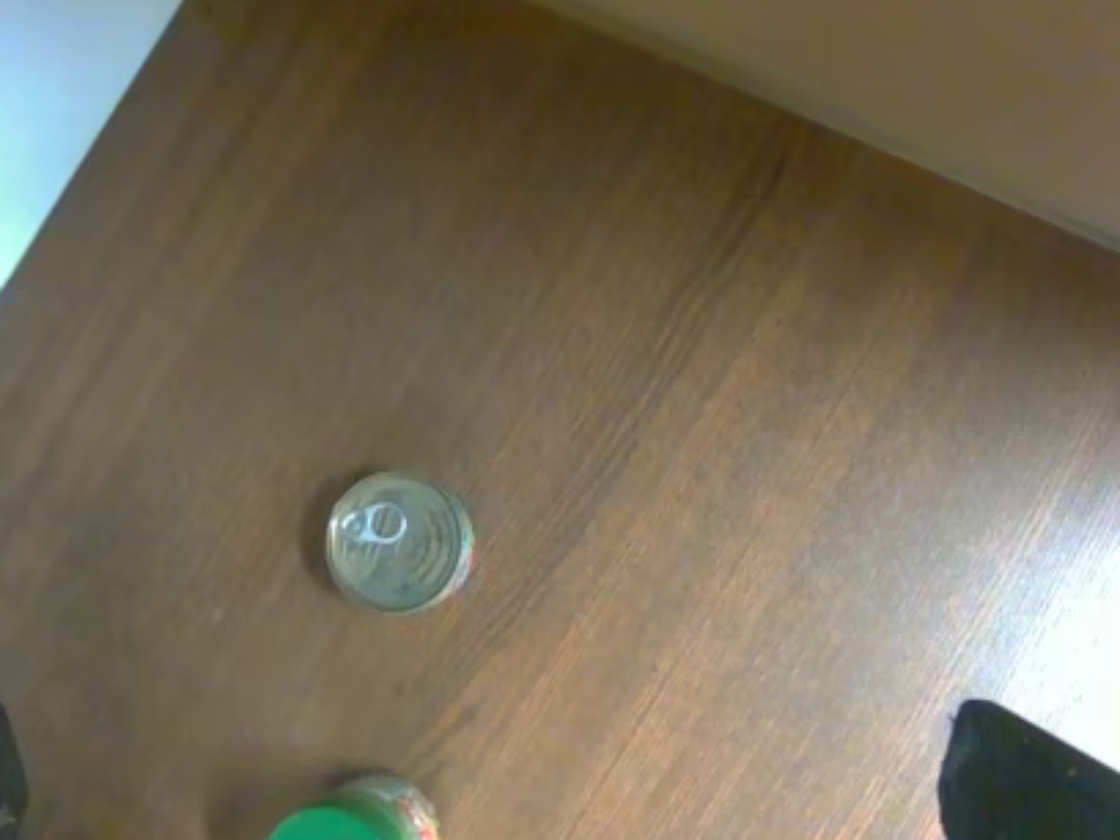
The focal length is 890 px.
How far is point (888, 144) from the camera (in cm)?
48.6
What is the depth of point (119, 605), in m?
0.539
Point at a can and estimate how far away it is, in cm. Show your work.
Position in the image: (402, 522)
Opposite edges: (328, 542), (473, 542)
Apparent span = 473 - 328 = 145 px
Physical span: about 7.9 cm
Depth = focal length * physical span / apparent span = 890 * 7.9 / 145 = 48.5 cm
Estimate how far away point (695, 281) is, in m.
0.498
